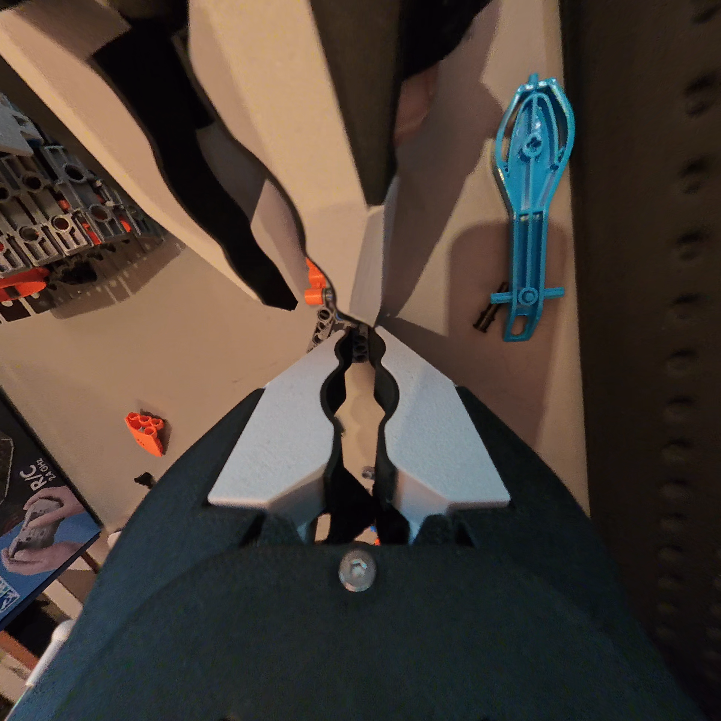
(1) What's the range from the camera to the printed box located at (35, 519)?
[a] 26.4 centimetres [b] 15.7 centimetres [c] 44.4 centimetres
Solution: [a]
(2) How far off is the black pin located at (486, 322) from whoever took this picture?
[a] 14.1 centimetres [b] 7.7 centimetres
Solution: [a]
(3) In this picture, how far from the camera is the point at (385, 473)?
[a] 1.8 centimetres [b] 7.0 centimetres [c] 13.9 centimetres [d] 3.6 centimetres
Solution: [b]
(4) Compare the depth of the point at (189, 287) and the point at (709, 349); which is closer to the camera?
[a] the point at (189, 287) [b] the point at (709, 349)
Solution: [b]
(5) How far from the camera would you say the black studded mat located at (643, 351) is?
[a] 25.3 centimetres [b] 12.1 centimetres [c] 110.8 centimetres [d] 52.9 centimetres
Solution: [b]
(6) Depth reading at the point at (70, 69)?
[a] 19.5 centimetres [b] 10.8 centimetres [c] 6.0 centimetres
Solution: [c]
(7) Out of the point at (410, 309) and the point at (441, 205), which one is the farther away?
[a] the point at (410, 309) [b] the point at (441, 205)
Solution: [a]
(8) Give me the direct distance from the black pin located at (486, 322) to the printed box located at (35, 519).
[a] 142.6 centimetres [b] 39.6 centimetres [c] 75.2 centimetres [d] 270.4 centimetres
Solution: [b]
